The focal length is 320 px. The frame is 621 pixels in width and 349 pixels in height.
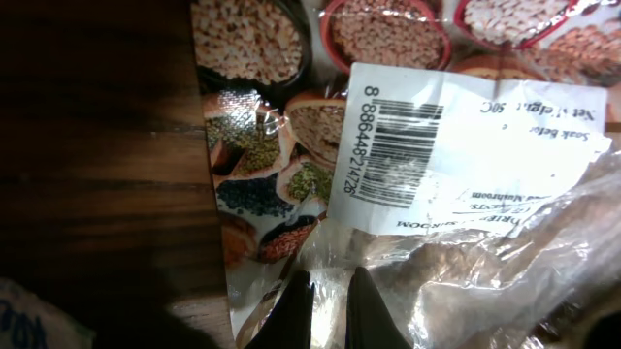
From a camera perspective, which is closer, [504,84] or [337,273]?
[504,84]

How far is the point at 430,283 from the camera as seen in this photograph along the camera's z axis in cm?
10.8

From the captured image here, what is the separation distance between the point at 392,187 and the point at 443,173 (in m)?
0.012

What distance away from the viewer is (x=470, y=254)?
0.100 m

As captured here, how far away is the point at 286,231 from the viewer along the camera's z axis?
8.0cm

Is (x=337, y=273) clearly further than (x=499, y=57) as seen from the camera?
Yes

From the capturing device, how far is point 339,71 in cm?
6.1

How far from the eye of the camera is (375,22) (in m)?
0.058

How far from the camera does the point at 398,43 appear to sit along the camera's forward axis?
60 mm

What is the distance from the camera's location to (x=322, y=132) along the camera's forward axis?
6.7 cm

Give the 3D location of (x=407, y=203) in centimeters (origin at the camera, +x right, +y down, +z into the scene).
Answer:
(2.3, 0.7, 7.7)

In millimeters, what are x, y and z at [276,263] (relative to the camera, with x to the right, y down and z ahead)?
(-10, 24, 85)

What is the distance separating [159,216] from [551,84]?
8.8 centimetres

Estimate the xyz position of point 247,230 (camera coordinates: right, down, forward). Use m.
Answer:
(-0.015, 0.013, 0.076)

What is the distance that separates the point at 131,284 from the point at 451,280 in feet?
0.315

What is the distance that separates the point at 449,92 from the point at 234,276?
0.222ft

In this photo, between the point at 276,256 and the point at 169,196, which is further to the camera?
the point at 276,256

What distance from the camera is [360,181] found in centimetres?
7.3

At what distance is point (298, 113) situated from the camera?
6.4cm

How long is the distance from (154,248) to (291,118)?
0.131ft
